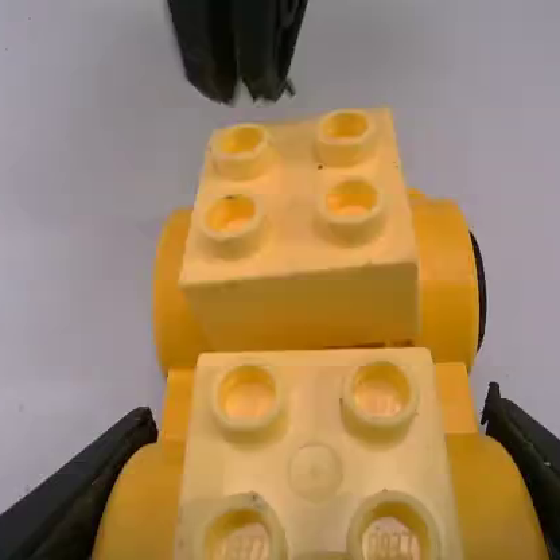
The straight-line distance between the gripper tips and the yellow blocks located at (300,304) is 4 centimetres.
